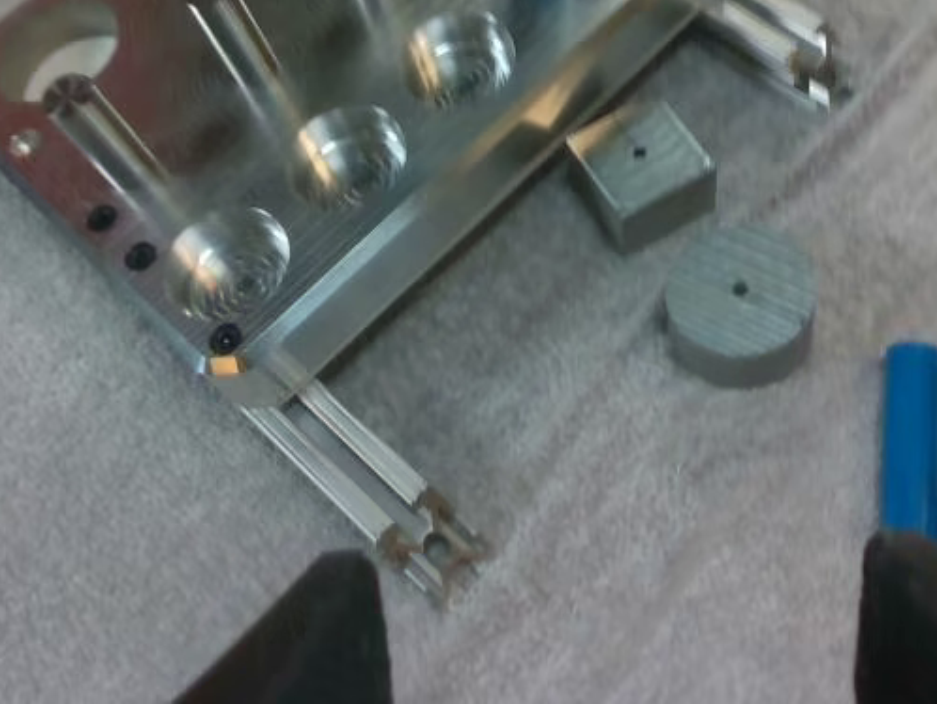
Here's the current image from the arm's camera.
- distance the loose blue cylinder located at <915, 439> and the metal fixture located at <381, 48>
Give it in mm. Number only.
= 221
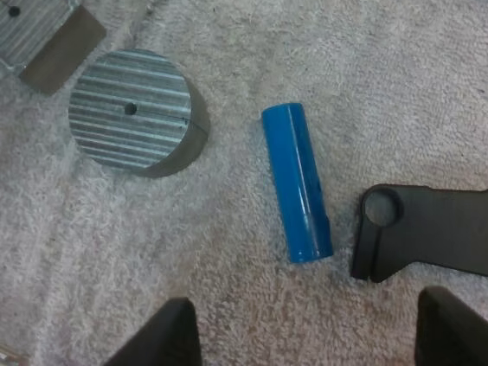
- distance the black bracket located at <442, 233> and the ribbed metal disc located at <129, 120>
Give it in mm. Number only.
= 129
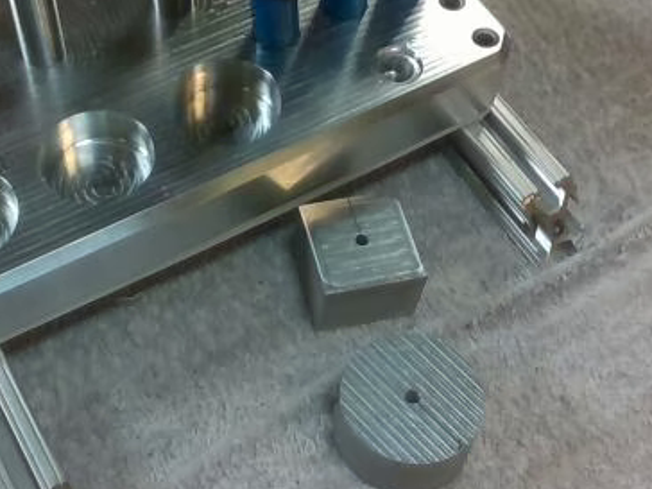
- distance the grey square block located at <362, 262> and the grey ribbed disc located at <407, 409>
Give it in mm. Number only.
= 58
